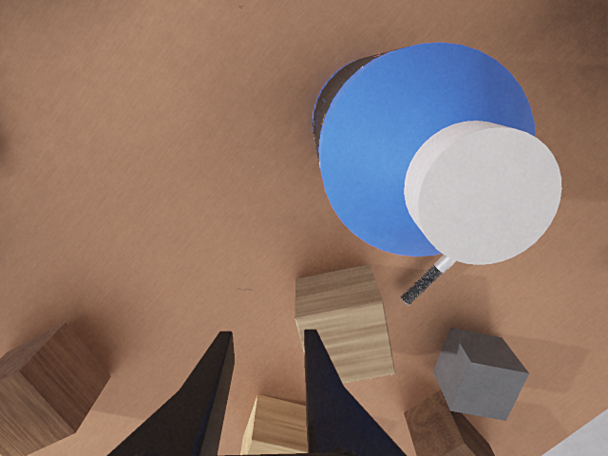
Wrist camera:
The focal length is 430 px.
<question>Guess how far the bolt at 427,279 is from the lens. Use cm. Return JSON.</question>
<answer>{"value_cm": 25.4}</answer>
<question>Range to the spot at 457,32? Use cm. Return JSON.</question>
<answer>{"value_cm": 22.0}</answer>
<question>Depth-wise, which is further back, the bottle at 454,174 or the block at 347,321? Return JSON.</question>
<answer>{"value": "block"}</answer>
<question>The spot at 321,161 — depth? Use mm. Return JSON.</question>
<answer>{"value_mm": 134}</answer>
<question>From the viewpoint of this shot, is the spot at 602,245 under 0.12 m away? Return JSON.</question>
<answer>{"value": false}</answer>
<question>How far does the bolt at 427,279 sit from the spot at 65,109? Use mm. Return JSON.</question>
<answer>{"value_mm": 225}</answer>
